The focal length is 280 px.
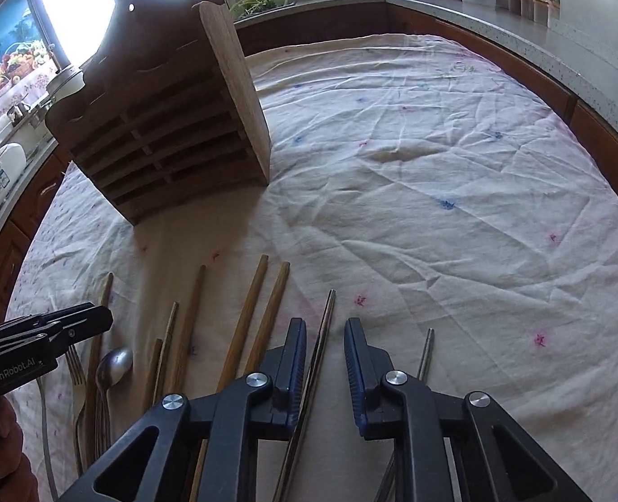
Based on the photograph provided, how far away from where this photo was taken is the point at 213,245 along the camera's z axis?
0.574ft

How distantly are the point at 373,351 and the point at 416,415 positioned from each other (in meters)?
0.035

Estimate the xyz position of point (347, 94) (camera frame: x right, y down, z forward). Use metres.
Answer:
(0.038, -0.162, 0.252)

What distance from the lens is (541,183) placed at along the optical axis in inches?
5.47

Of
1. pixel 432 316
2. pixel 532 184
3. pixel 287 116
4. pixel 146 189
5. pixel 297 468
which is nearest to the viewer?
pixel 297 468

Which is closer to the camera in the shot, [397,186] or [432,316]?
[432,316]

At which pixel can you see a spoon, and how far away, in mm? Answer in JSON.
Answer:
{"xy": [112, 365], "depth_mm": 132}

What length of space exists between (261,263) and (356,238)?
55 millimetres

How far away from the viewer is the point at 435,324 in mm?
115

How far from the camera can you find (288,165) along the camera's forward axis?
0.203 meters

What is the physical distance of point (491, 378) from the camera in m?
0.093

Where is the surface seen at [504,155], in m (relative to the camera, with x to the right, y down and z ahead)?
(0.145, -0.072, 0.160)

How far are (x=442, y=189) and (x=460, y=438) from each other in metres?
0.141

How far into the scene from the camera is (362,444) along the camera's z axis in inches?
3.71

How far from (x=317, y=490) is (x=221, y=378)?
0.233 ft

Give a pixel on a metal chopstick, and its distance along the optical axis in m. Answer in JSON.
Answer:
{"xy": [314, 368], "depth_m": 0.118}

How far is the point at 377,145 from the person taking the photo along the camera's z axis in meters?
0.193

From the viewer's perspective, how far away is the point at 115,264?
7.62 inches

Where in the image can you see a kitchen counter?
(519,28)

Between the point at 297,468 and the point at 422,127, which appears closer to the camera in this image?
the point at 297,468

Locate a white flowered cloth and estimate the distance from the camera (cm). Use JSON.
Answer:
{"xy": [452, 181], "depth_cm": 15.9}
